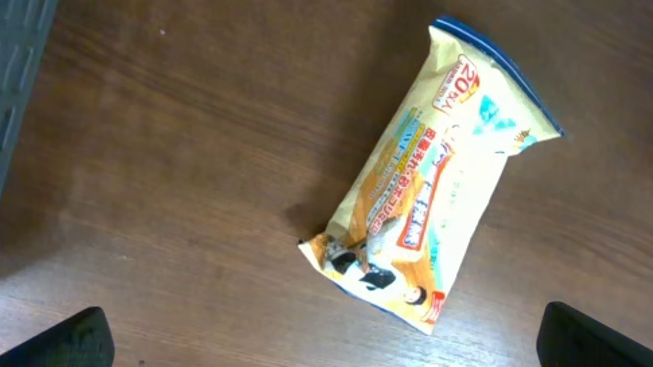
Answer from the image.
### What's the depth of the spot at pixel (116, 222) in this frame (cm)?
About 31.9 cm

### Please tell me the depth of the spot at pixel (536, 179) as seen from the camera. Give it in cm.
About 36.7 cm

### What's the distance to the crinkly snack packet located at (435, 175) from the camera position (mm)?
About 321 mm

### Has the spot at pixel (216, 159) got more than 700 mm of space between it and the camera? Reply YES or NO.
NO

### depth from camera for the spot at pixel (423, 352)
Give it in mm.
About 380 mm

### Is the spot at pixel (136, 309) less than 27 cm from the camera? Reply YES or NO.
NO

